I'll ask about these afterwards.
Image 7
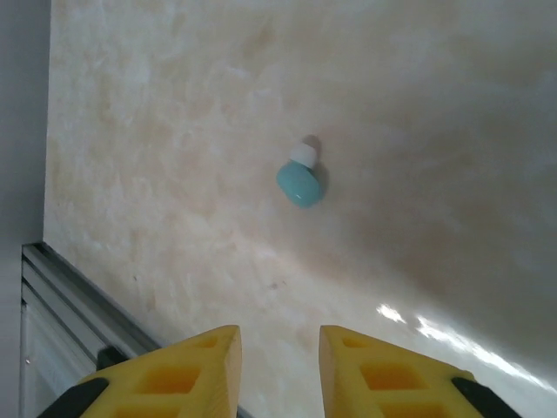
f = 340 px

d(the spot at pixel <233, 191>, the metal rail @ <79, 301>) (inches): 9.1
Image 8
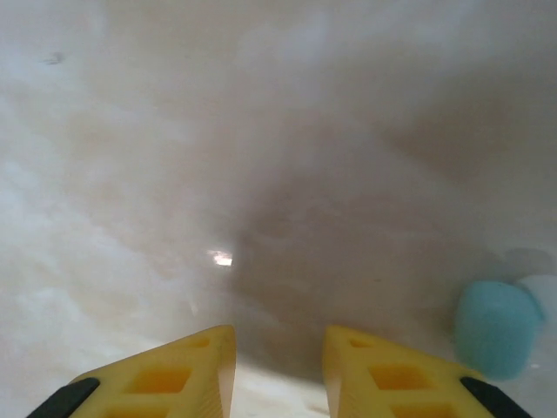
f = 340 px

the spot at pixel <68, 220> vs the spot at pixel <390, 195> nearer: spot at pixel <390, 195>
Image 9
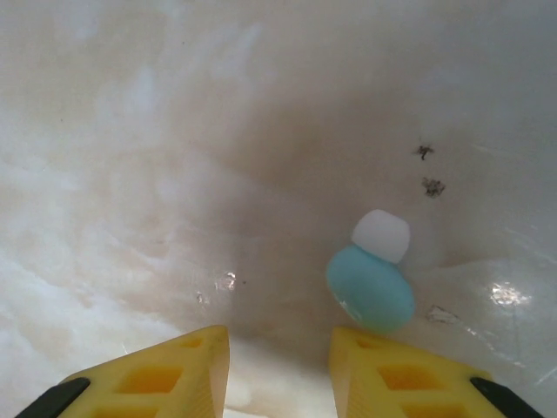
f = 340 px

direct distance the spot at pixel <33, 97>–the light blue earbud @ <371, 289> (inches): 4.4
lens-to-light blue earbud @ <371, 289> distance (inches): 3.3
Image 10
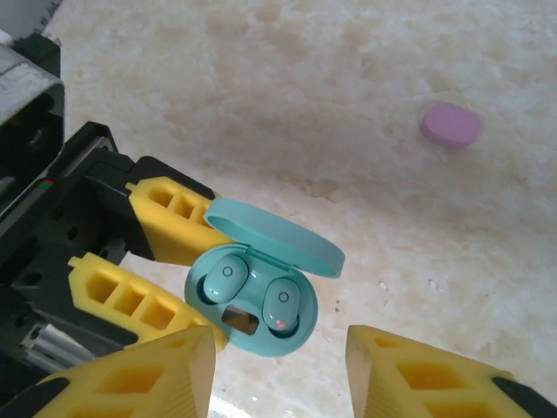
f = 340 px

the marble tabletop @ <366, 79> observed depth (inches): 17.2
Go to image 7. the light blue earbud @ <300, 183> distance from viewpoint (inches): 5.7
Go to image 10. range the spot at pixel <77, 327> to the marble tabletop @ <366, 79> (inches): 16.7
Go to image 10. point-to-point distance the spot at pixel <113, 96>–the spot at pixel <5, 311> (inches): 17.4
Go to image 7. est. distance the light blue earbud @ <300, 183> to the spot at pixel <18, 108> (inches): 15.3
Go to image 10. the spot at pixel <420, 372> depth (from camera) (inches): 2.8
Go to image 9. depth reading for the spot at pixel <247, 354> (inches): 4.0
